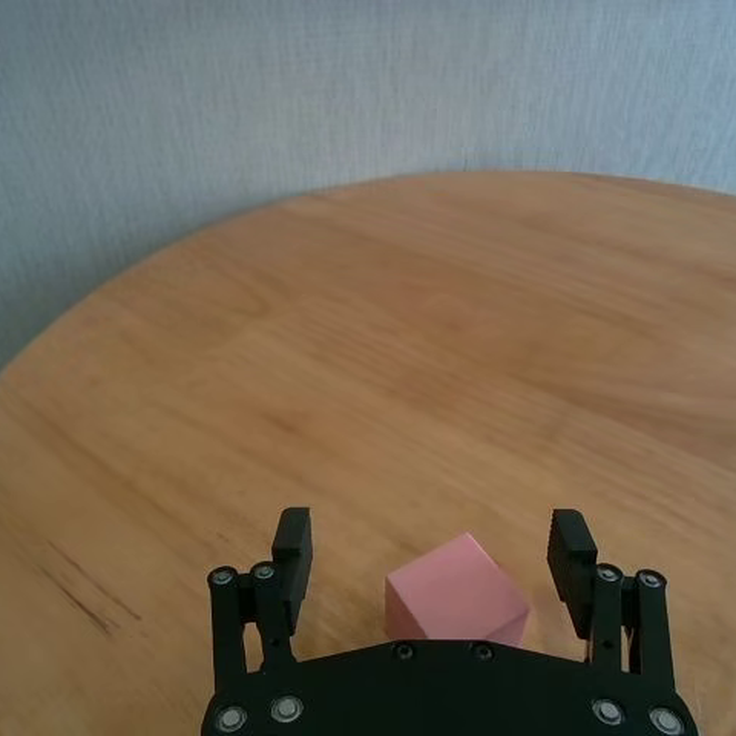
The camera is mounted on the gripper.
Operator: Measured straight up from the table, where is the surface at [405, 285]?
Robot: 0.0 cm
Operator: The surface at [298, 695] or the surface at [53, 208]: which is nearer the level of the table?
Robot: the surface at [53, 208]
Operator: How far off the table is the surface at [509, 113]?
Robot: 3.9 cm
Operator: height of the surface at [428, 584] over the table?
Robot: 3.1 cm
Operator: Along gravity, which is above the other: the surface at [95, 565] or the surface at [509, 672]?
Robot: the surface at [509, 672]
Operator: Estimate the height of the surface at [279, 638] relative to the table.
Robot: 6.2 cm
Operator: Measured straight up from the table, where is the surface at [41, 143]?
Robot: 6.0 cm
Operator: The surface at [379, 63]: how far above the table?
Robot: 8.6 cm
